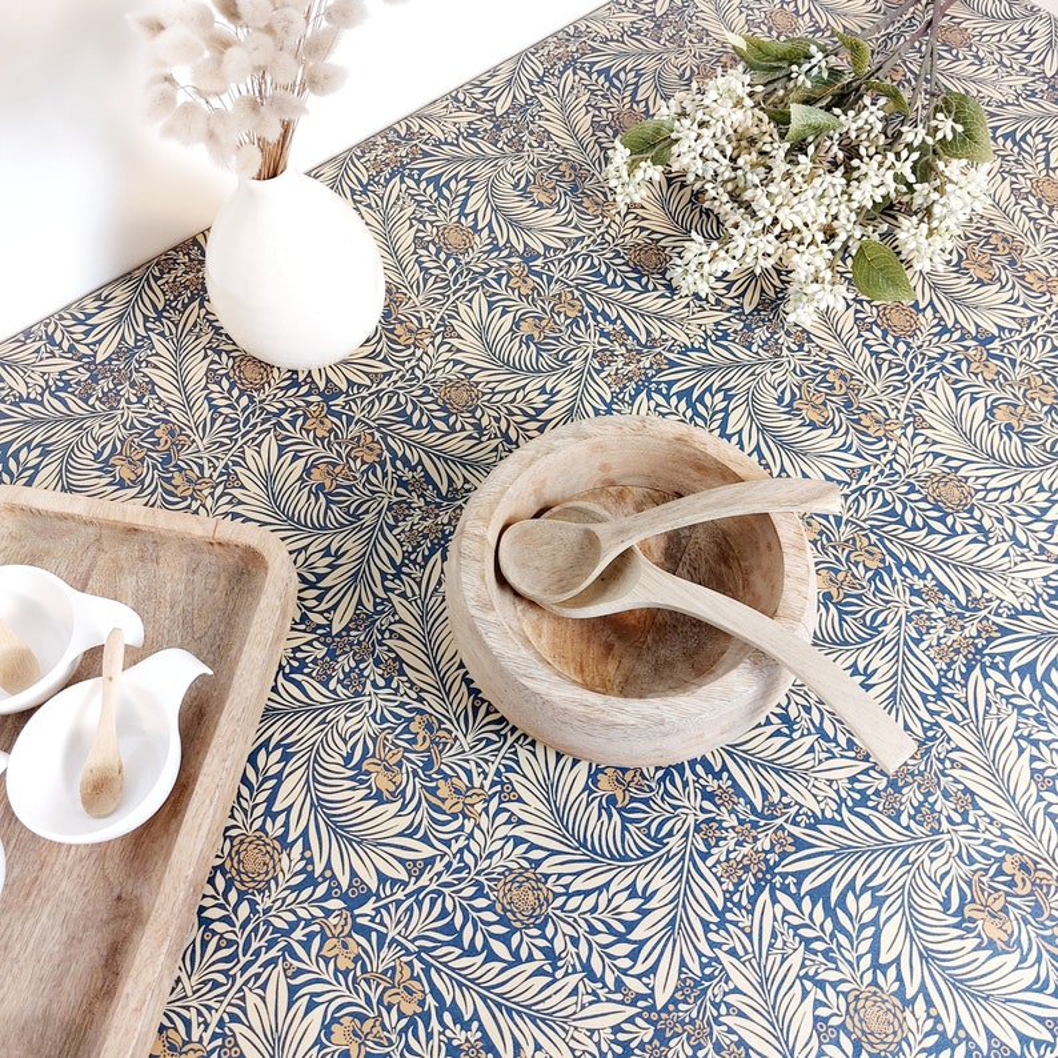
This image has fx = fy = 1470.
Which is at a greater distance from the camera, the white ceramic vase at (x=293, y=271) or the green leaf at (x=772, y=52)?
the green leaf
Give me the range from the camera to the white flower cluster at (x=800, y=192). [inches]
47.7 in
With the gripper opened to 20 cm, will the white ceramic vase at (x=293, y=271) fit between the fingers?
yes
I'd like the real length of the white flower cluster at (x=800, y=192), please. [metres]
0.316 m
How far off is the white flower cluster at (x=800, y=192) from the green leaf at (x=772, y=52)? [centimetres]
16.2 cm
